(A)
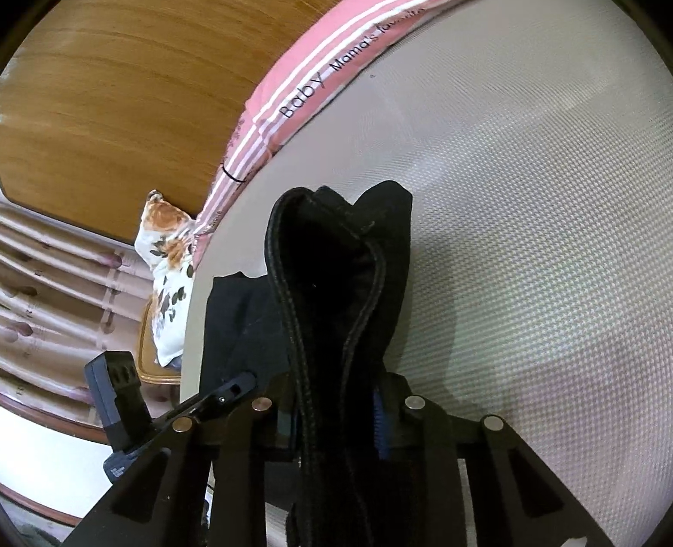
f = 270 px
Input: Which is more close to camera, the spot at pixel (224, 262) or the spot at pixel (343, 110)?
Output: spot at pixel (343, 110)
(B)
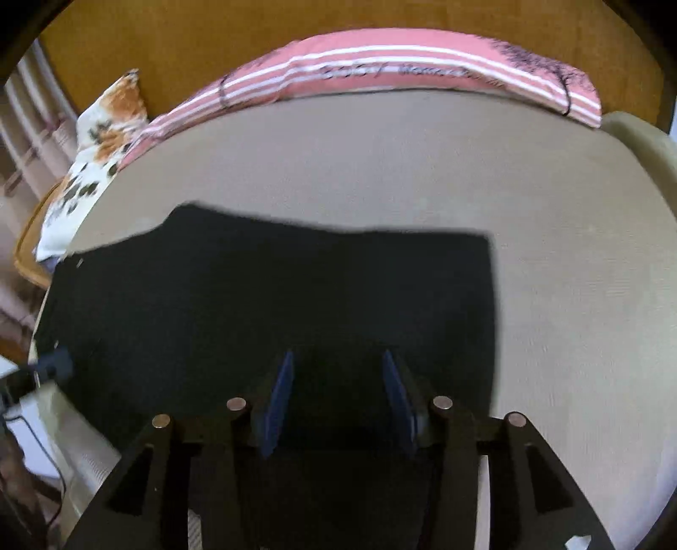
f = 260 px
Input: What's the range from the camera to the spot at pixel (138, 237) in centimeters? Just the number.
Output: 25.0
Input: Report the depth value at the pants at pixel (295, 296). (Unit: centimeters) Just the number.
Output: 16.7
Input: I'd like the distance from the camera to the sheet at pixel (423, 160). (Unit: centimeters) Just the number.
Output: 22.3
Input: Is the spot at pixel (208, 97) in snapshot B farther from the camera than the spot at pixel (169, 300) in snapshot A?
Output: nope
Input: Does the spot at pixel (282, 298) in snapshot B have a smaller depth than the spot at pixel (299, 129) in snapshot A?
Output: yep
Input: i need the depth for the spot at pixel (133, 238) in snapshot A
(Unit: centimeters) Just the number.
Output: 97.4
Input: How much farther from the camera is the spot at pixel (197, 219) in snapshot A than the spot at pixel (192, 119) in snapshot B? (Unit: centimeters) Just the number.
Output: 27.2
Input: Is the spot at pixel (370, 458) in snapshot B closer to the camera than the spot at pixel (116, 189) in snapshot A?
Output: yep
